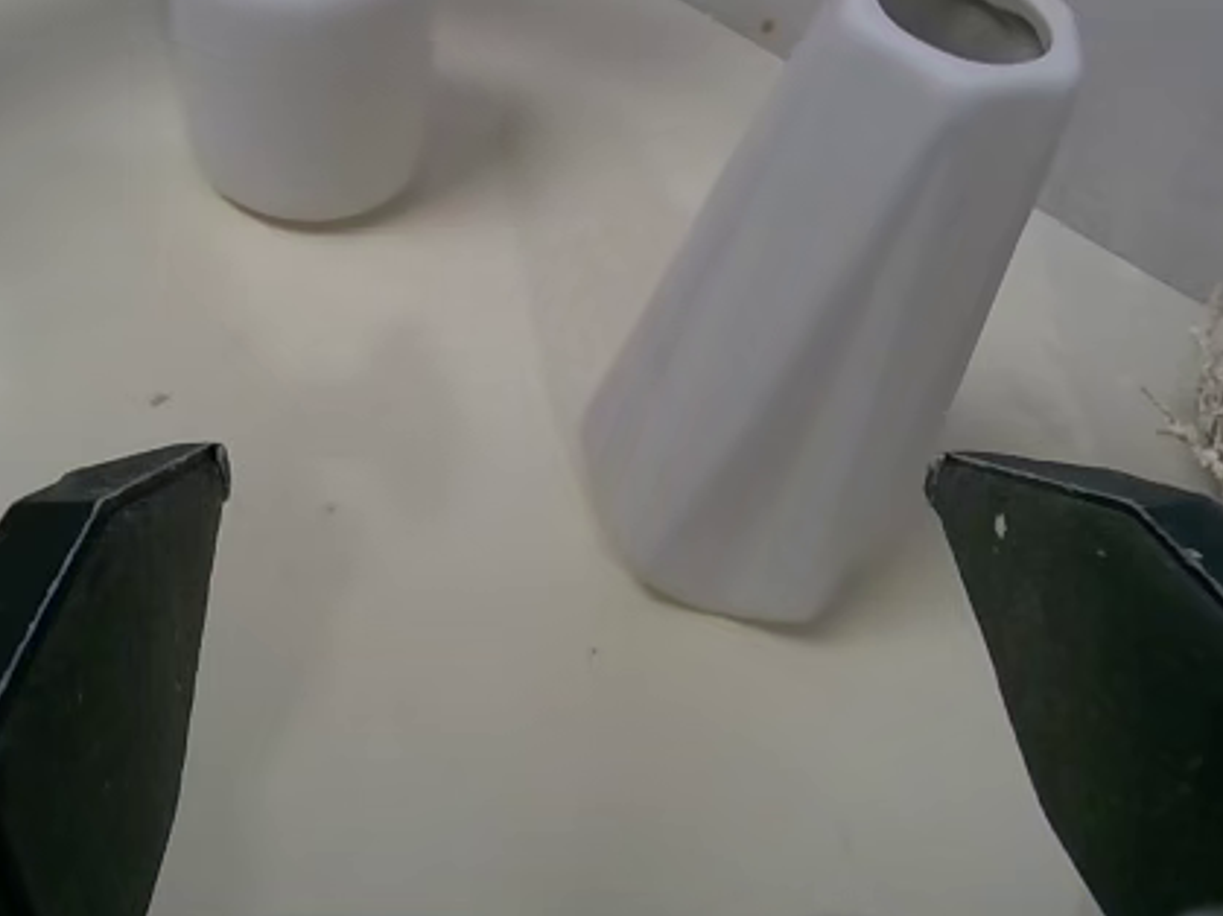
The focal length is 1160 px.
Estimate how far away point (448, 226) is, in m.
0.35
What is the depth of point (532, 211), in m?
0.36
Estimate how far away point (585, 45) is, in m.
0.43
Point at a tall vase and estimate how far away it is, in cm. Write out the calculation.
Location: (766, 418)
Edges: (703, 206), (967, 357)
Size in the image = √((967 - 703)² + (357 - 206)²) = 304 px
True size ≈ 6.1 cm
Depth = focal length × true size / size in the image = 1160 × 6.1 / 304 = 23.3 cm
